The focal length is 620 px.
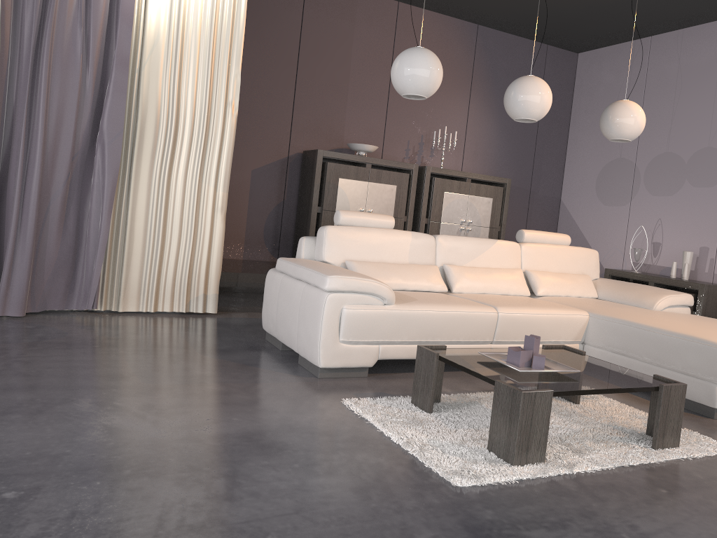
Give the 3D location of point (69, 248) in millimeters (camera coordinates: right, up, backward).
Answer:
(-1842, -64, -3955)

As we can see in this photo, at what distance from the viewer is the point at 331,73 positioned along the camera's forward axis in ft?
19.6

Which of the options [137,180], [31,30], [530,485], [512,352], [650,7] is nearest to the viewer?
[530,485]

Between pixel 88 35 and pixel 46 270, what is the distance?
1.48 meters

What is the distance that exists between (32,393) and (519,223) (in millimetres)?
5730

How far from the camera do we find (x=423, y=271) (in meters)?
3.93

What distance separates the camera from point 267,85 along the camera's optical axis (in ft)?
18.7

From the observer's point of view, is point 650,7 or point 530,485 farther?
point 650,7

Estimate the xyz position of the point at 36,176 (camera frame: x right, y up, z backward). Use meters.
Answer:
(-1.93, 0.37, -3.73)

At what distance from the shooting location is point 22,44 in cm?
370

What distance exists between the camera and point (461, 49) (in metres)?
6.62

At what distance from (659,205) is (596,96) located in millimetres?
1565

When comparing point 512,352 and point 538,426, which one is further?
point 512,352

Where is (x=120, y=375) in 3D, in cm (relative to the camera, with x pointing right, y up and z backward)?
(-109, -62, -283)

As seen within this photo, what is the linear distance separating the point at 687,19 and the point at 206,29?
451cm

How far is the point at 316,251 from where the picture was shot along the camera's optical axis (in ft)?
12.6

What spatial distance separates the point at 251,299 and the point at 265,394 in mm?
2049

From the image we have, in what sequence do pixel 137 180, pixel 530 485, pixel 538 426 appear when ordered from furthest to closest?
pixel 137 180 → pixel 538 426 → pixel 530 485

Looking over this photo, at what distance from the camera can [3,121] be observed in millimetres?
3690

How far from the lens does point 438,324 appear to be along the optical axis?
3354 millimetres

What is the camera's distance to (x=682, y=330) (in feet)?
11.0

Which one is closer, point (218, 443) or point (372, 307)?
point (218, 443)

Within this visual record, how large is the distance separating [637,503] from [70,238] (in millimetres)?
3468
